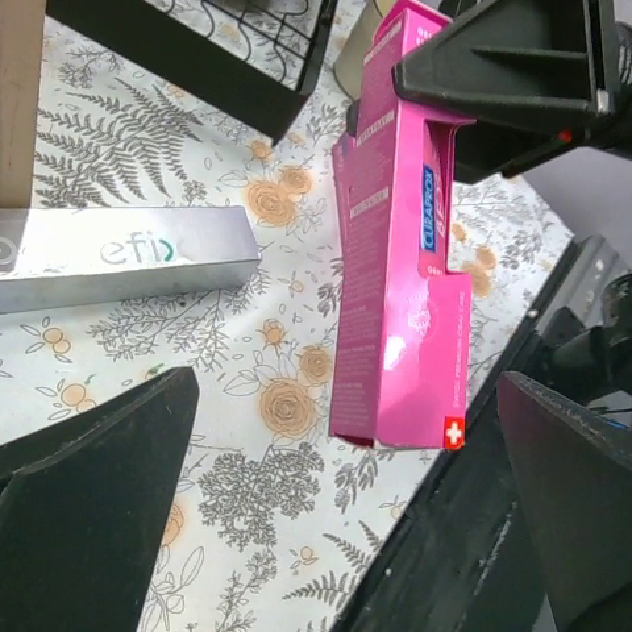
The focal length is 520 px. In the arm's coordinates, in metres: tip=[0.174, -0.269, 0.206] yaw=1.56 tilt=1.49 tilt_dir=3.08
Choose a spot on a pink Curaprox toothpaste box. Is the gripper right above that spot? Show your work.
Pink Curaprox toothpaste box: at (400, 395)
Where the gripper would land: (166, 515)
Offset right in the image: about 0.024 m
Offset up in the image: about 0.004 m
Image right, in the arm's axes = (cos(yaw), sin(yaw)) = (cos(1.56), sin(1.56)) = (0.011, 1.000)
Image up, in the arm's axes = (-sin(yaw), cos(yaw)) = (-1.000, 0.011)
Move = offset right * image right + offset up * image up = 0.024 * (0.011, 1.000) + 0.004 * (-1.000, 0.011) = (-0.004, 0.024) m
New position = tip + move = (0.174, -0.269) + (-0.004, 0.024) = (0.170, -0.245) m
Distance to move = sqrt((-0.004)^2 + 0.024^2) = 0.024 m
Lined up (within 0.02 m)? 0.024 >= 0.02, so no
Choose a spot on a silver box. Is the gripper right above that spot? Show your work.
Silver box: at (23, 260)
Where the gripper would land: (166, 515)
Offset right in the image: about -0.106 m
Offset up in the image: about 0.103 m
Image right, in the arm's axes = (cos(yaw), sin(yaw)) = (cos(1.56), sin(1.56)) = (0.011, 1.000)
Image up, in the arm's axes = (-sin(yaw), cos(yaw)) = (-1.000, 0.011)
Move = offset right * image right + offset up * image up = -0.106 * (0.011, 1.000) + 0.103 * (-1.000, 0.011) = (-0.104, -0.105) m
New position = tip + move = (0.174, -0.269) + (-0.104, -0.105) = (0.070, -0.374) m
Distance to move = sqrt((-0.104)^2 + (-0.105)^2) = 0.148 m
Lined up (within 0.02 m)? 0.148 >= 0.02, so no
